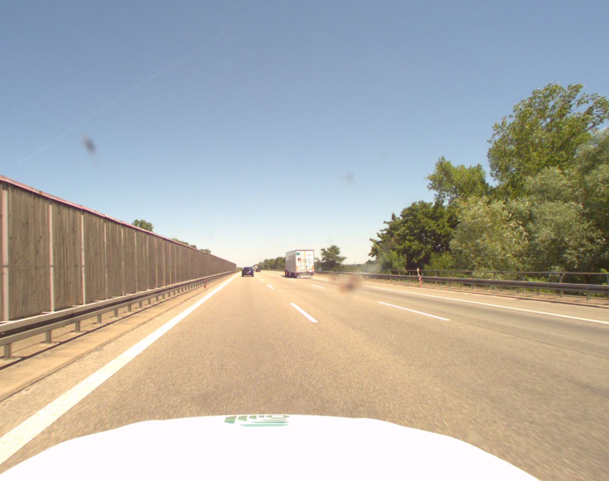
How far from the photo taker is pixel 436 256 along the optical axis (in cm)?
3771

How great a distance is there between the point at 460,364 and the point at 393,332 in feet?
9.93

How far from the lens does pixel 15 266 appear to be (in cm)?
788

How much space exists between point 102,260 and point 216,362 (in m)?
9.03

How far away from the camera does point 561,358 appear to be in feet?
23.0

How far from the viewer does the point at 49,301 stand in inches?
368

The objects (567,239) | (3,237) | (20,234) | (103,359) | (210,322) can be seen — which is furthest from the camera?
(567,239)

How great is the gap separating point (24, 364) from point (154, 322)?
529 cm

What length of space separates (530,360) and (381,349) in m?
2.26

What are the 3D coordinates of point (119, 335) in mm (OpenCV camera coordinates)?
(-4168, 2099, 8430)

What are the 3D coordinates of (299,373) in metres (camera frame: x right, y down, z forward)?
(-0.11, 1.89, 5.68)

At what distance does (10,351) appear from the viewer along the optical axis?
5.77m

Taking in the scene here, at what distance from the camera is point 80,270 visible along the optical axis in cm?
1130

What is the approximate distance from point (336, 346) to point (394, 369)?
1.76m

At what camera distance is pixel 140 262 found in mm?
17990

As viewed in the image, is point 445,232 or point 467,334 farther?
point 445,232

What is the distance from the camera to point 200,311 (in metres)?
13.7

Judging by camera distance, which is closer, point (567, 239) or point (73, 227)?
point (73, 227)

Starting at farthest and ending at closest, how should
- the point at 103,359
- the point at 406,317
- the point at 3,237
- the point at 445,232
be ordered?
the point at 445,232, the point at 406,317, the point at 3,237, the point at 103,359

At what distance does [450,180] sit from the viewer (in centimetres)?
7736

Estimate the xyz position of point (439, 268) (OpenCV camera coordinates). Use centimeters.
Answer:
(1144, 254, 3687)

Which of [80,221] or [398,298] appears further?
[398,298]

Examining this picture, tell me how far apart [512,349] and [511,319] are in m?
4.76
